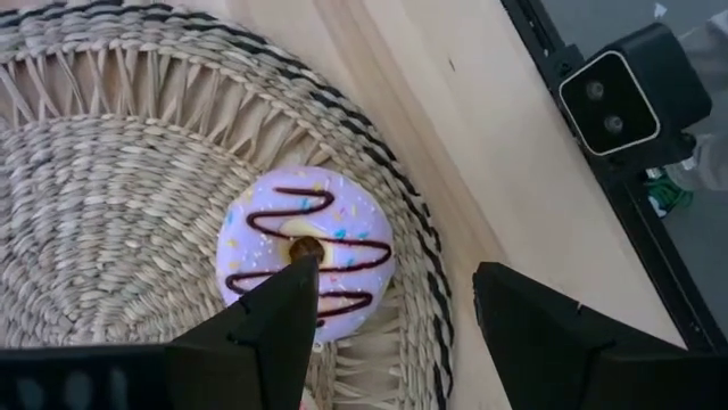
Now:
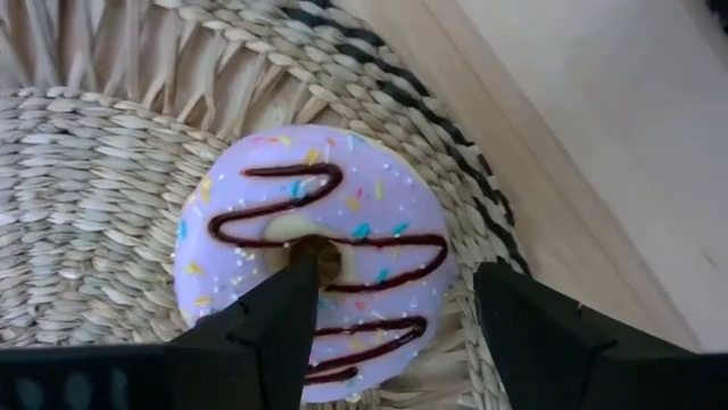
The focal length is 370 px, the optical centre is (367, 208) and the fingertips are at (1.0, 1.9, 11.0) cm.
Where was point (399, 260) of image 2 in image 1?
[360, 255]
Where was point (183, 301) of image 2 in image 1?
[220, 263]
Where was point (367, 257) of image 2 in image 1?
[341, 251]
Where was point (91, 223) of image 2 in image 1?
[155, 211]
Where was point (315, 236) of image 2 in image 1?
[310, 237]
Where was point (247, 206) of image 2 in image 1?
[273, 209]
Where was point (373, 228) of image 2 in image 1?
[347, 233]
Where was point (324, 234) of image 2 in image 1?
[317, 234]
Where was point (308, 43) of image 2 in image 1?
[323, 117]
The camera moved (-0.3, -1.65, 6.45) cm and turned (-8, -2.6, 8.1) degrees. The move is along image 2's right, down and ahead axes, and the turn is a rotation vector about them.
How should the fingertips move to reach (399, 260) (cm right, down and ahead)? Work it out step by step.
Same point in image 1: (360, 255)
Lens distortion: small
Without the rotation = (360, 255) rotated by (8, 2.6, -8.1) degrees = (380, 203)
Disparity in y = 203 - 260 = -57 px
Pixels from centre = 203 - 208 = -5 px
Depth = (focal length * move down - pixels from centre * move ahead) / disparity = (370 * (-1.65) - (-5) * 6.45) / (-57) = (-610.5 - (-32.25)) / (-57) = -578.25 / (-57) = 10.1 cm
Right of the camera = (x - centre x) * depth / focal length = (399 - 367) * 10.1 / 370 = 0.9 cm
Down from the camera = (y - centre y) * depth / focal length = (260 - 208) * 10.1 / 370 = 1.4 cm
Offset = (right, down, depth) - fingertips = (0.9, 1.4, 10.1) - (1.0, 1.9, 11.0) = (-0.1, -0.5, -0.9) cm
Would the fingertips close on that exact spot? yes
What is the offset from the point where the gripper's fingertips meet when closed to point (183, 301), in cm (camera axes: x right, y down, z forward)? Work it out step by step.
Same point in image 1: (220, 263)
Lens distortion: small
Without the rotation = (220, 263) rotated by (8, 2.6, -8.1) degrees = (246, 229)
Disparity in y = 229 - 301 = -72 px
Pixels from centre = 229 - 208 = 21 px
Depth = (focal length * move down - pixels from centre * move ahead) / disparity = (370 * (-1.65) - 21 * 6.45) / (-72) = (-610.5 - 135.45) / (-72) = -745.95 / (-72) = 10.4 cm
Right of the camera = (x - centre x) * depth / focal length = (183 - 367) * 10.4 / 370 = -5.2 cm
Down from the camera = (y - centre y) * depth / focal length = (301 - 208) * 10.4 / 370 = 2.6 cm
Offset = (right, down, depth) - fingertips = (-5.2, 2.6, 10.4) - (1.0, 1.9, 11.0) = (-6.2, 0.7, -0.6) cm
Would the fingertips close on that exact spot? no
